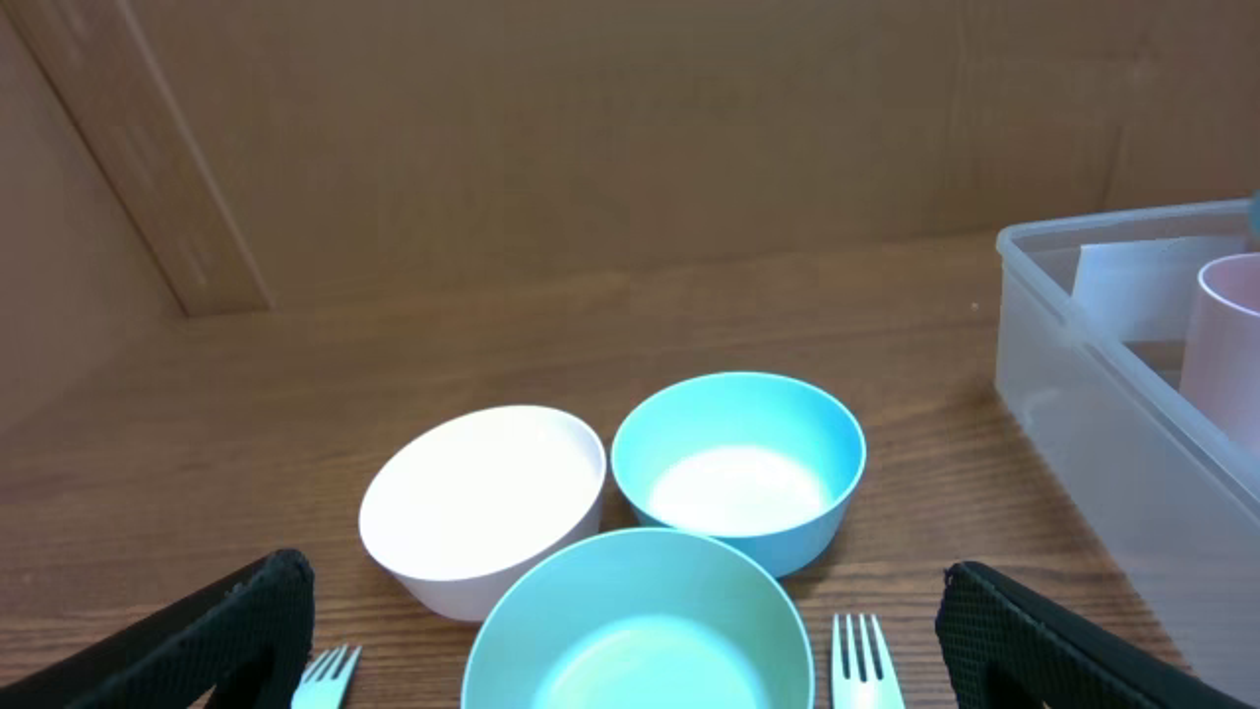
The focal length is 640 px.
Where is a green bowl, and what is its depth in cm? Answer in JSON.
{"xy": [644, 621], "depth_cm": 27.3}
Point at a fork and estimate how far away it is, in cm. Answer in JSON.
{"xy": [325, 678], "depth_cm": 27.0}
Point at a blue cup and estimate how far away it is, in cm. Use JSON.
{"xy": [741, 444], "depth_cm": 37.0}
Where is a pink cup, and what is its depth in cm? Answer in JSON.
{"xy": [1223, 341], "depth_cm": 28.4}
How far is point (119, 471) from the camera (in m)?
0.45
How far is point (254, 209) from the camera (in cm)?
59.7
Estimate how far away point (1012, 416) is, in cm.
36.3
